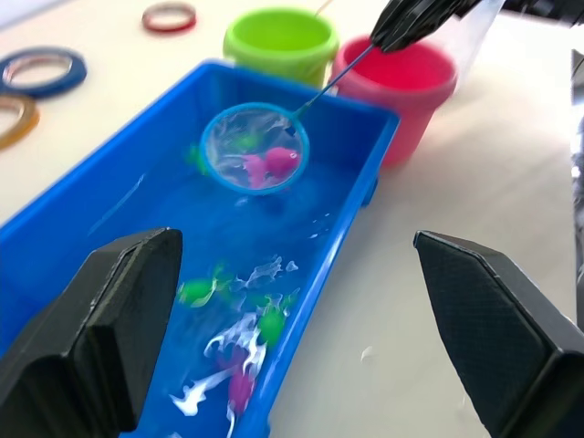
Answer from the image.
[INFO] depth reading for the spot at (144, 387) (m): 0.069
[INFO] farther from viewpoint the spot at (562, 260) vs the spot at (360, 351): spot at (562, 260)
[INFO] d(the spot at (562, 260), the spot at (483, 213)) (m): 0.068
[INFO] farthest of the spot at (351, 98) and the spot at (473, 272): spot at (351, 98)
[INFO] the spot at (483, 213) depth from viewpoint (m): 0.308
